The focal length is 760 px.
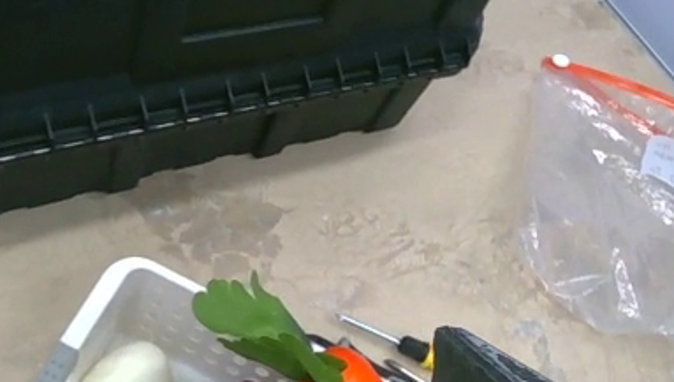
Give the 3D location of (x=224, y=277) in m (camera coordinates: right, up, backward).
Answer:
(-0.078, -0.059, -0.516)

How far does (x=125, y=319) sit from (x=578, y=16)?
2.012 ft

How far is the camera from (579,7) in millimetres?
850

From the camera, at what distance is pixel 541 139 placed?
2.324ft

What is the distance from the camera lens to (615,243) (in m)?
0.667

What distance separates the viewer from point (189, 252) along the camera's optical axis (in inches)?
20.30

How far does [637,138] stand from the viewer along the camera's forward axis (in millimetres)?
759

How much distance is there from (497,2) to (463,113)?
17.4cm

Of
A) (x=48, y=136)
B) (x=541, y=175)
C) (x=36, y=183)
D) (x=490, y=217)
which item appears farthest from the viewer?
(x=541, y=175)

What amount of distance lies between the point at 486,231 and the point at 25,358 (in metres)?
0.364

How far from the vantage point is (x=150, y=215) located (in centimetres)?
52.0

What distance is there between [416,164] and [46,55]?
34.2cm

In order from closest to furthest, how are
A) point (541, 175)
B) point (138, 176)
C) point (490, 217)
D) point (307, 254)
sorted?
point (138, 176) < point (307, 254) < point (490, 217) < point (541, 175)

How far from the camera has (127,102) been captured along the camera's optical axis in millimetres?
416

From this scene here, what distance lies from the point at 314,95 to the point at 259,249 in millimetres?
120

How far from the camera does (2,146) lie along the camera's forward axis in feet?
1.258

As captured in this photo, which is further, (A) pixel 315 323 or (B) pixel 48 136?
(A) pixel 315 323

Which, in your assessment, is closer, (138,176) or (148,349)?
(148,349)

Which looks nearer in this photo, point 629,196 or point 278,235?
point 278,235

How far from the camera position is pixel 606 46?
827mm

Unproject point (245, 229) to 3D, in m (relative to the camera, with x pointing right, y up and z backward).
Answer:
(-0.067, -0.028, -0.542)

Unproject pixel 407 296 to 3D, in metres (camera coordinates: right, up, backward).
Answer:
(0.049, -0.077, -0.560)

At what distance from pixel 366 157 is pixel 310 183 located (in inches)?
2.35
